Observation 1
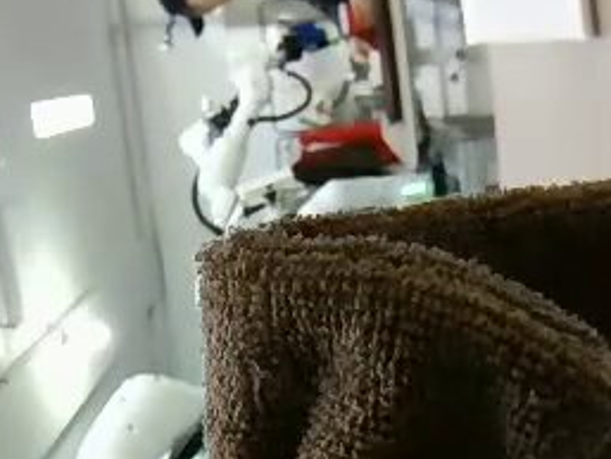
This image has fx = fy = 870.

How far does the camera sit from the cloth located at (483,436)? 0.10m
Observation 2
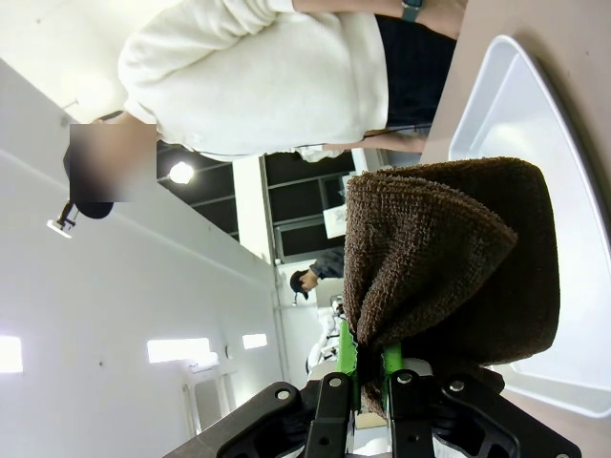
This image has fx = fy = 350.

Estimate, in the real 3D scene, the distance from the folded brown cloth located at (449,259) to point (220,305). 3.84m
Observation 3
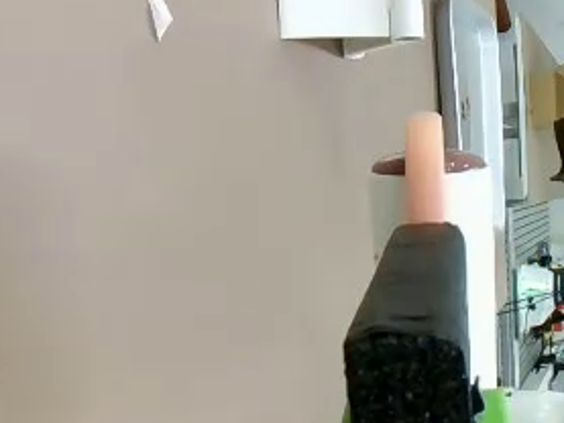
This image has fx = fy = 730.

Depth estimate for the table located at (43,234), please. 0.33m
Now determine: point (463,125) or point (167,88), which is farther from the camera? point (463,125)
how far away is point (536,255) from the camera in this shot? 2.70m
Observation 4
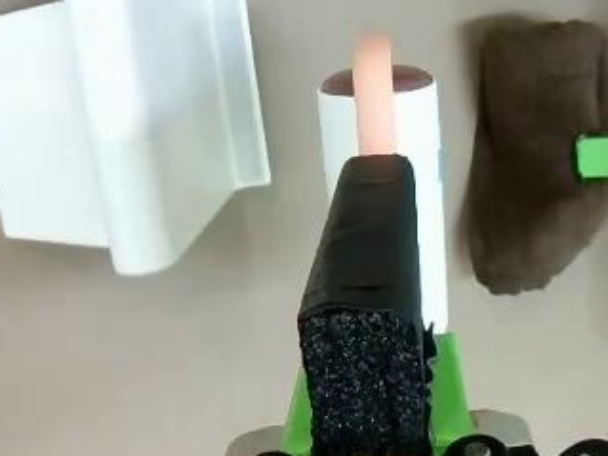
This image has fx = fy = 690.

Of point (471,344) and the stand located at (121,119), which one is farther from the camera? point (471,344)
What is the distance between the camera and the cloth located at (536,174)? 0.40m
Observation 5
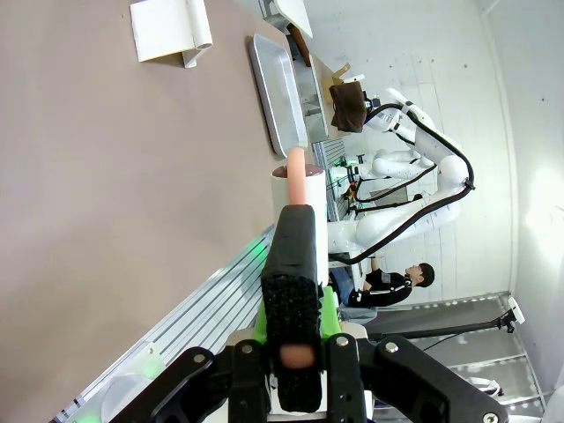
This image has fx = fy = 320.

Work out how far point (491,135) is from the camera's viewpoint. 3.25m
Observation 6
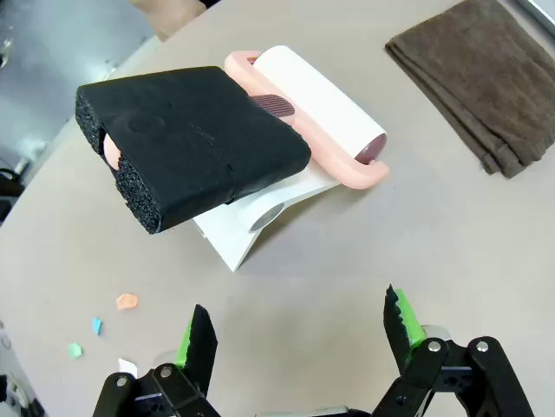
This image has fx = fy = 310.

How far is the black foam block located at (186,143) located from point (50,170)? 0.30m
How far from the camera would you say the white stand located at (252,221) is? 0.16m
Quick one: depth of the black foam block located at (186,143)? 0.11m
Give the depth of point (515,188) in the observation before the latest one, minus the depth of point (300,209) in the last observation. 3.04m
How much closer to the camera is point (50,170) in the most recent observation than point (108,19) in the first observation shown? 4.88m
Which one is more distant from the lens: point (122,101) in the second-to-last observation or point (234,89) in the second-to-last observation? point (234,89) in the second-to-last observation
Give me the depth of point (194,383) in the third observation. 0.44m
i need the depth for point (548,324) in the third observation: 2.47m
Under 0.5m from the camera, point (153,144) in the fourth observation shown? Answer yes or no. yes
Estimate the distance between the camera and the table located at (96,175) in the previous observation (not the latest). 0.32m
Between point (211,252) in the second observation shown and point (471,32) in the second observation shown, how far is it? 3.70m
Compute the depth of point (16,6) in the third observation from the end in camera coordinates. 0.30m
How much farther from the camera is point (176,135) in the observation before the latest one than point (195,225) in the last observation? 0.20m
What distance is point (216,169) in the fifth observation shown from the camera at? 0.56m
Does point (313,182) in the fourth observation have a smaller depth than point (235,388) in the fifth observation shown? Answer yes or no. no
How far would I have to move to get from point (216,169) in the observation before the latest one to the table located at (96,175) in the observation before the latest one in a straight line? 0.27m
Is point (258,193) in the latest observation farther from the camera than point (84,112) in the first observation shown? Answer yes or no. no
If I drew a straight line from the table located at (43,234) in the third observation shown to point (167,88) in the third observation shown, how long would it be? 0.13m
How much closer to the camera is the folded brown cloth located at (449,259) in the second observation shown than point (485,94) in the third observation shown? 1.08m
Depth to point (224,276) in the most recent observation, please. 0.25m
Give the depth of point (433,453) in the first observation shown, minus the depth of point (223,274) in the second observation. -3.90m
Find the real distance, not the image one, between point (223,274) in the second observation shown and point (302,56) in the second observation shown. 3.61m
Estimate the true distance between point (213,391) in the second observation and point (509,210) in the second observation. 3.44m
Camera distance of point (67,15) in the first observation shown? 4.58m
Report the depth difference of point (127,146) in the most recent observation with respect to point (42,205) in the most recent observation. -0.19m
